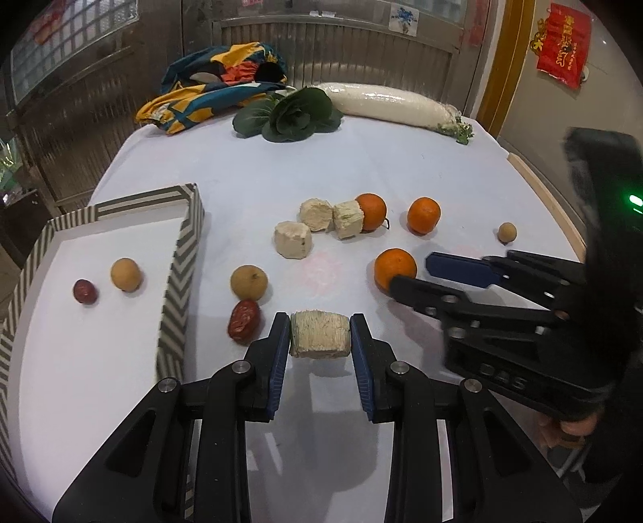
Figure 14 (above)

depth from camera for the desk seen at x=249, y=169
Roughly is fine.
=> 270 mm
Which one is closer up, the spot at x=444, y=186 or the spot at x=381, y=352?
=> The spot at x=381, y=352
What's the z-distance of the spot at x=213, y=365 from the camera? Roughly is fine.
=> 137 mm
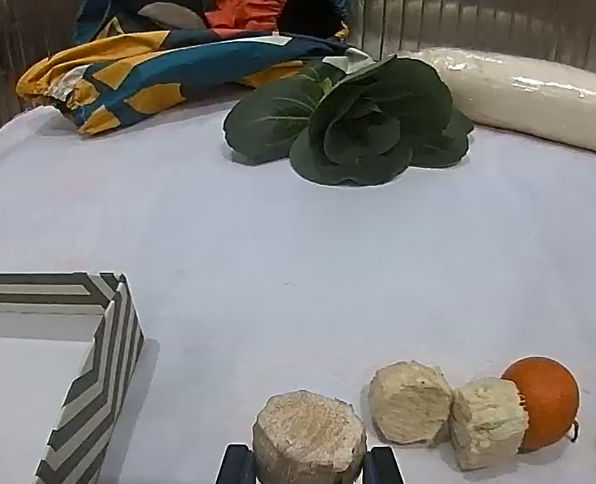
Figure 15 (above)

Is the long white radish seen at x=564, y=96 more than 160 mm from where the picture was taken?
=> Yep
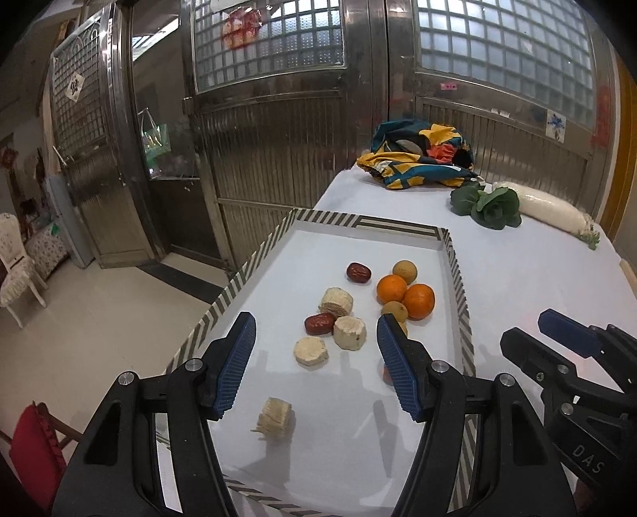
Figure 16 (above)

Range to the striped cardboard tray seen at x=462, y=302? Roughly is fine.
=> 198 mm
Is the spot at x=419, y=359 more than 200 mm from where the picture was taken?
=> Nope
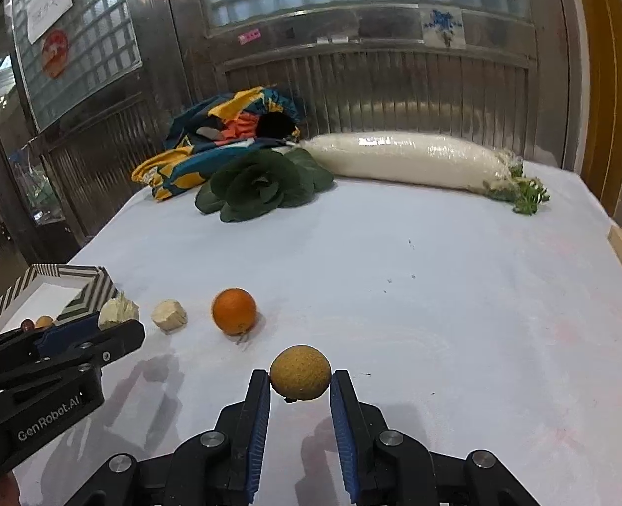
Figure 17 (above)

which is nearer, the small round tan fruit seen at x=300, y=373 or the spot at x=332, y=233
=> The small round tan fruit seen at x=300, y=373
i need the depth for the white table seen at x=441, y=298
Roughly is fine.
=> 214 mm
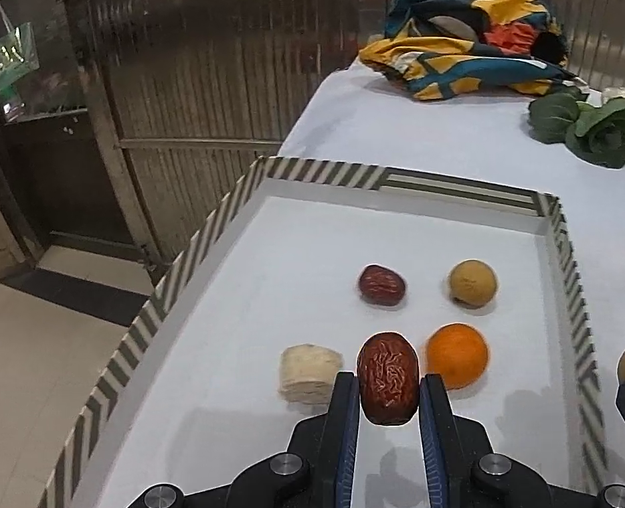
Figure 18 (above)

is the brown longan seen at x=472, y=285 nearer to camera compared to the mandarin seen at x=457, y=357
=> Nope
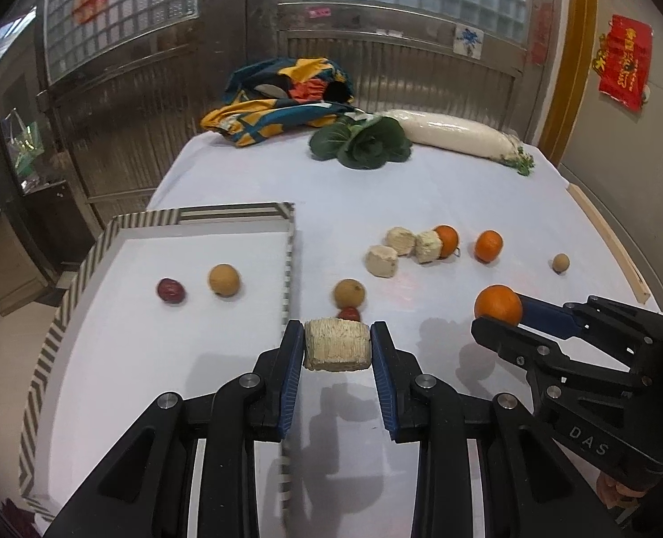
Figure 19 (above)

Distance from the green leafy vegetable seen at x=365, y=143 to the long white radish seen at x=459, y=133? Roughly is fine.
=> 195 mm
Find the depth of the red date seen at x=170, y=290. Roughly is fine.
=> 208 mm
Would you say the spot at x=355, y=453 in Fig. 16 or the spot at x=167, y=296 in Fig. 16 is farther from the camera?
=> The spot at x=167, y=296 in Fig. 16
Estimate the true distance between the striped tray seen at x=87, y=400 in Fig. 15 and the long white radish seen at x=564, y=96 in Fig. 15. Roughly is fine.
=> 396 mm
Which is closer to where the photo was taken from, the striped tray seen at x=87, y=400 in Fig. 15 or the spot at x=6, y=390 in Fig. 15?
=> The striped tray seen at x=87, y=400 in Fig. 15
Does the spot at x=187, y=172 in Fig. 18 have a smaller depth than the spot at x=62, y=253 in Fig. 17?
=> Yep
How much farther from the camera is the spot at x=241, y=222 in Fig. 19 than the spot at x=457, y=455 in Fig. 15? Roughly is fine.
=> 124 mm
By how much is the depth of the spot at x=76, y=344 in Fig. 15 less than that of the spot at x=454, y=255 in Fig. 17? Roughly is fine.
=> 61 mm
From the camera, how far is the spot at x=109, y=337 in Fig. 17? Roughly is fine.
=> 138 mm
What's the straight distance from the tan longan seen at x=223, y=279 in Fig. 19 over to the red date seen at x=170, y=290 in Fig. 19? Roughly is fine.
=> 52 mm
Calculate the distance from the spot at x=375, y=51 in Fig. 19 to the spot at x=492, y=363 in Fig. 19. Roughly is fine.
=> 660 mm
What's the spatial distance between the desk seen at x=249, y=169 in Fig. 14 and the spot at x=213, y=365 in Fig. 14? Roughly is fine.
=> 220 mm
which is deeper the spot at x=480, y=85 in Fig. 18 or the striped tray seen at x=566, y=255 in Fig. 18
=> The spot at x=480, y=85 in Fig. 18
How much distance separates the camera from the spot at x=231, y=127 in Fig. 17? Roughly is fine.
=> 537 mm
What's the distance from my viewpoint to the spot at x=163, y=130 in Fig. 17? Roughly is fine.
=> 669 mm
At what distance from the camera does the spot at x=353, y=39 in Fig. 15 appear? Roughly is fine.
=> 568 mm
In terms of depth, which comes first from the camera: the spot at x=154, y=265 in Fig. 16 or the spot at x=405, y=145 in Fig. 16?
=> The spot at x=405, y=145 in Fig. 16
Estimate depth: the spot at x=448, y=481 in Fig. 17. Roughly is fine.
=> 57 mm
